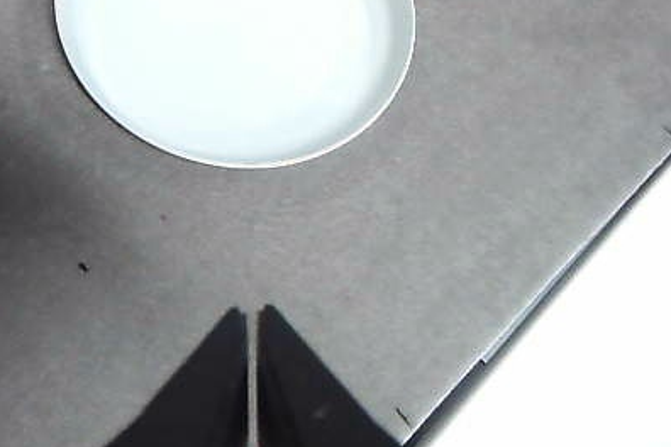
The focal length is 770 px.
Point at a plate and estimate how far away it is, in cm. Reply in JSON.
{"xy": [232, 7], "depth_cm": 41.7}
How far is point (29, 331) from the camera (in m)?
0.342
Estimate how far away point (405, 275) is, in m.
0.375
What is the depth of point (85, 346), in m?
0.343
